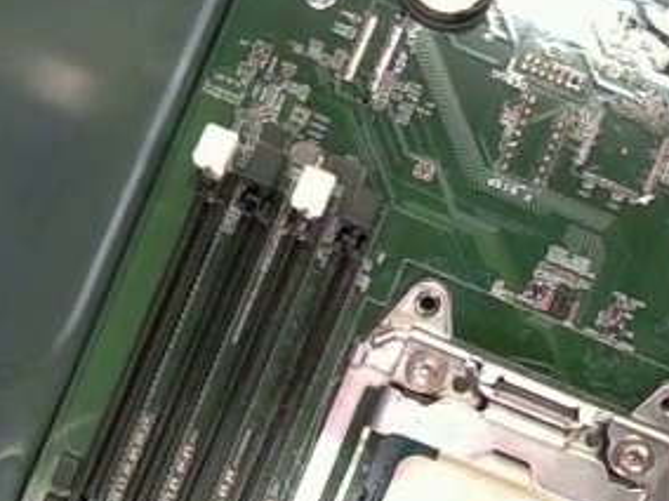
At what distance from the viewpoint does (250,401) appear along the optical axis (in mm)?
196

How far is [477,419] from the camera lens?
187mm

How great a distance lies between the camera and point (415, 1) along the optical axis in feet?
0.63

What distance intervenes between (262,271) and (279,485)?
0.04 metres

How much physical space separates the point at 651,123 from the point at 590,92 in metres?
0.01

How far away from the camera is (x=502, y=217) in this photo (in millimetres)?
194

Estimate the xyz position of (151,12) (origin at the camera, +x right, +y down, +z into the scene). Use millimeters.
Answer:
(-32, -42, 168)

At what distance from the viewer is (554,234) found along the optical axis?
0.632 ft

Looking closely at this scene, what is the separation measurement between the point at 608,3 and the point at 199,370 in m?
0.12

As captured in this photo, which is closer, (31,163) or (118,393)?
(31,163)

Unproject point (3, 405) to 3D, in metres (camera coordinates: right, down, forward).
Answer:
(-0.061, 0.029, 0.180)

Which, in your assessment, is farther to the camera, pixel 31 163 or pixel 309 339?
pixel 309 339

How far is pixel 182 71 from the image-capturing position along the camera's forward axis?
193mm

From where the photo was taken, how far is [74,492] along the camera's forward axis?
0.20 meters

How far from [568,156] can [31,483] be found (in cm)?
13.2

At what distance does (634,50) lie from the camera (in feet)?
0.63

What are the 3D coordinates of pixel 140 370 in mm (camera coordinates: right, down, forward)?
(-39, 25, 196)

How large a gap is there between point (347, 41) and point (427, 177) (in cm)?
3.3

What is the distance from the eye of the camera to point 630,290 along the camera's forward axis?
0.627 feet
